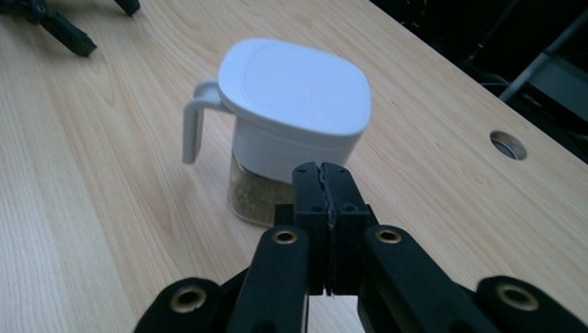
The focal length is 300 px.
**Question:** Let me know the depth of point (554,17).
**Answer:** 153.2 cm.

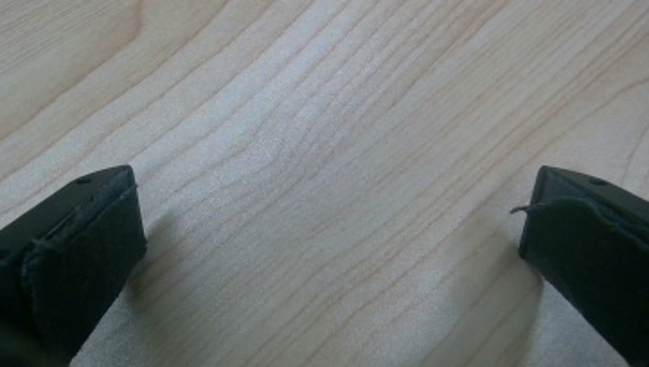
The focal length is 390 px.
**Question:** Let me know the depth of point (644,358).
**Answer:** 6.4 cm.

